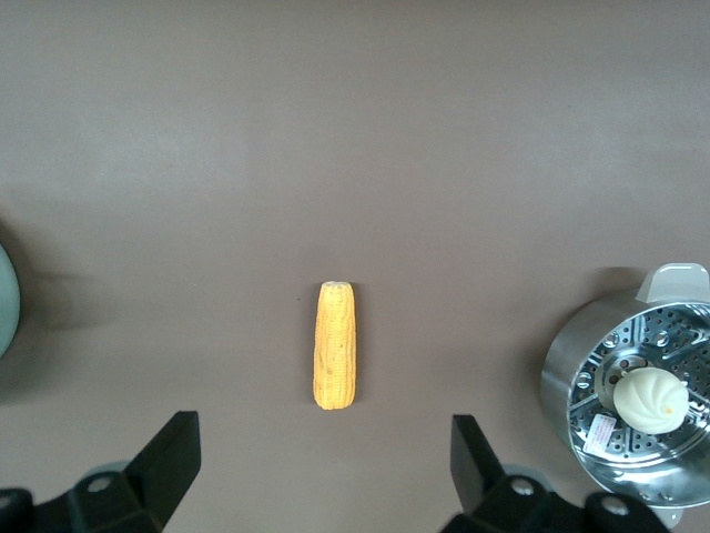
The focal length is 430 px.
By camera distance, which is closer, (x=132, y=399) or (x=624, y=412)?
(x=624, y=412)

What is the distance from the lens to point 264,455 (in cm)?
57.6

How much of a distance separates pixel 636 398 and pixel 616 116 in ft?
1.10

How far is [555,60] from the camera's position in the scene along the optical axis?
0.49 metres

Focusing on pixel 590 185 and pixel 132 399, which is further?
pixel 132 399

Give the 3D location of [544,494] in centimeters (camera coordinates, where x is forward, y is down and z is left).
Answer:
(10.1, 5.4, -4.4)

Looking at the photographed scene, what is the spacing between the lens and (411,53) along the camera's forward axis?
49.6cm

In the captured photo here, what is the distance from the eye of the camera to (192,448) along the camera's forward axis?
0.475 feet

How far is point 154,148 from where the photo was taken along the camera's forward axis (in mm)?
519

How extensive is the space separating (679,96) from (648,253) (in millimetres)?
186

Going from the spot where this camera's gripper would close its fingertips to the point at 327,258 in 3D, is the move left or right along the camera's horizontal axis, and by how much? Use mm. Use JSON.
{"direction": "left", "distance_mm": 26}

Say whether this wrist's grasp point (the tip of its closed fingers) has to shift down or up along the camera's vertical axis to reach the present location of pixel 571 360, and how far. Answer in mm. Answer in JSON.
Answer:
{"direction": "down", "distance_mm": 45}

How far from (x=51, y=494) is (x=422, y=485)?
513 millimetres

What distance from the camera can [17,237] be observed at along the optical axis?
0.54 m

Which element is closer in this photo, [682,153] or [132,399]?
[682,153]

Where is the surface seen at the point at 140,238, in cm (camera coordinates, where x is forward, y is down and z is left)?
(53.6, -3.8, 27.3)

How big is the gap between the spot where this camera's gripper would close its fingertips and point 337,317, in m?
0.34

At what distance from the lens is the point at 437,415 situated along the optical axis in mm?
562

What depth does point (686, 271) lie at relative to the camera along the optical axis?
1.490 feet

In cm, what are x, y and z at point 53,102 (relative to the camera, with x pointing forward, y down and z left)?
(51.3, -20.0, 36.7)

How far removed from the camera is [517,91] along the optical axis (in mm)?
499

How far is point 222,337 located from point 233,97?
296 millimetres

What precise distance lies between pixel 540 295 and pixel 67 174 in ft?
1.99

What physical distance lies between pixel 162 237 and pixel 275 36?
0.28m

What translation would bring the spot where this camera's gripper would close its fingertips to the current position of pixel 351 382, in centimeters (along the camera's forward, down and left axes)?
(35.8, 7.9, -0.3)
